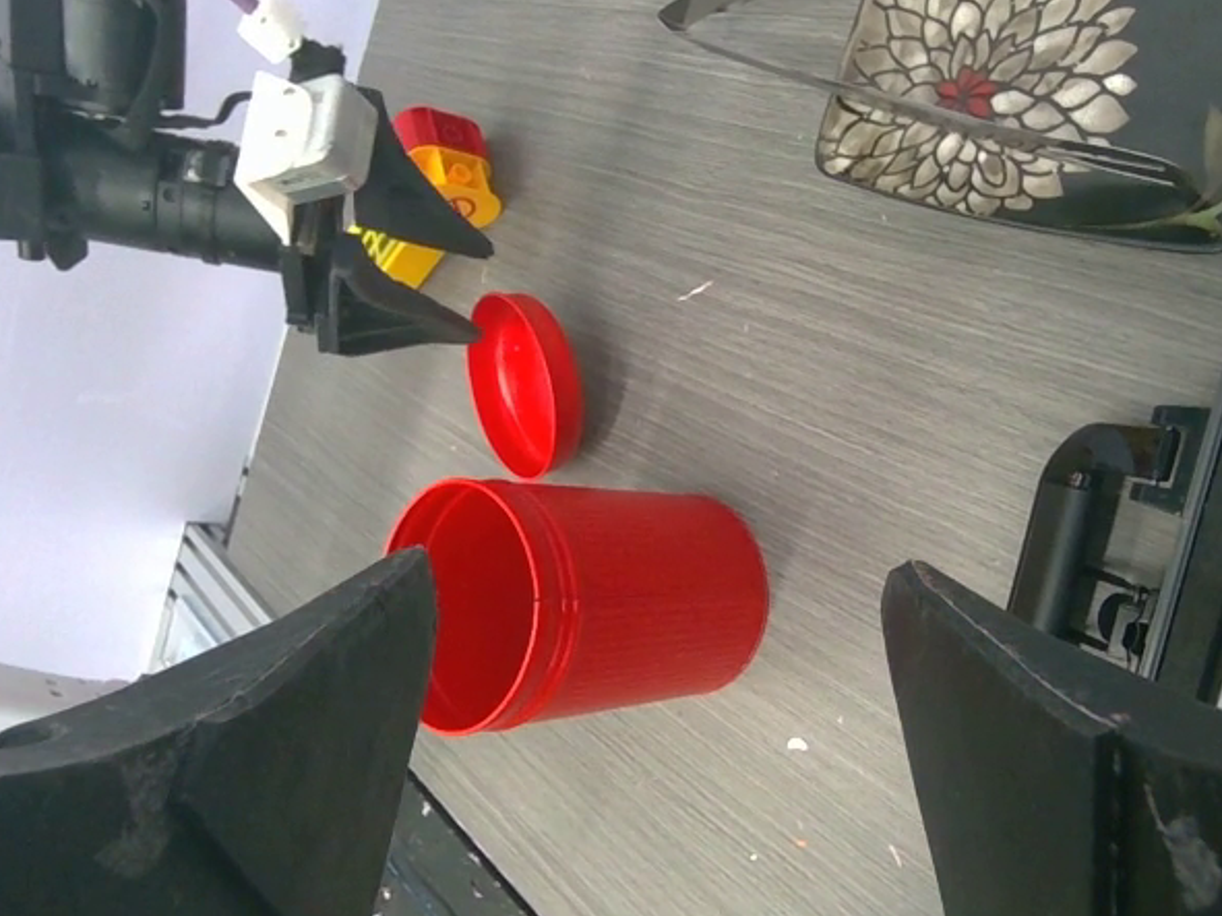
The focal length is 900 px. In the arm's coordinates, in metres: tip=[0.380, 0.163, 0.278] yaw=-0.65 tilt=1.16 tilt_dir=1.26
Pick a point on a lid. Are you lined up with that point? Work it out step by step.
Lid: at (511, 356)
Going straight down, the gripper lands at: (1073, 602)
Error right in the image: about -0.311 m
Error up in the image: about 0.156 m
Image right, in the arm's axes = (cos(yaw), sin(yaw)) = (cos(-0.65), sin(-0.65)) = (0.796, -0.605)
Image up, in the arm's axes = (-sin(yaw), cos(yaw)) = (0.605, 0.796)
Move = error right * image right + error up * image up = -0.311 * (0.796, -0.605) + 0.156 * (0.605, 0.796) = (-0.153, 0.312) m
Target = tip + move = (0.380, 0.163) + (-0.153, 0.312) = (0.227, 0.475) m
Length of the move = sqrt((-0.153)^2 + 0.312^2) = 0.347 m
Lined up (within 0.02 m)? 0.347 >= 0.02, so no
